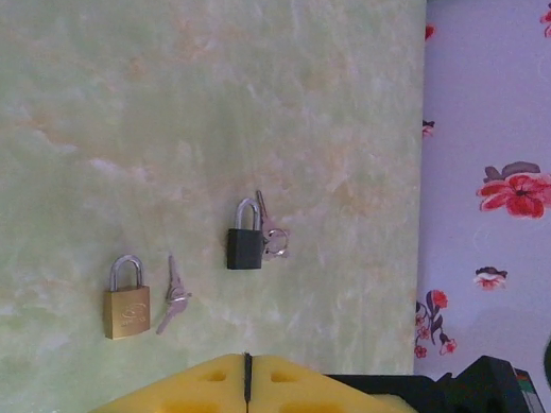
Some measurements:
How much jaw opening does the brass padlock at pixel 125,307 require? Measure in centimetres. about 2.4 centimetres
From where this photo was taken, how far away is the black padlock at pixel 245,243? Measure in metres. about 0.292 metres
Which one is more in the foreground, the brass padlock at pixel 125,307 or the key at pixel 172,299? the brass padlock
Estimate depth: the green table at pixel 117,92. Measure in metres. about 0.221 metres
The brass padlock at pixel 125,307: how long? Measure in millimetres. about 42 millimetres
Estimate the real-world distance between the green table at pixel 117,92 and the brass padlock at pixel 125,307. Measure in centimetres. about 11.3 centimetres
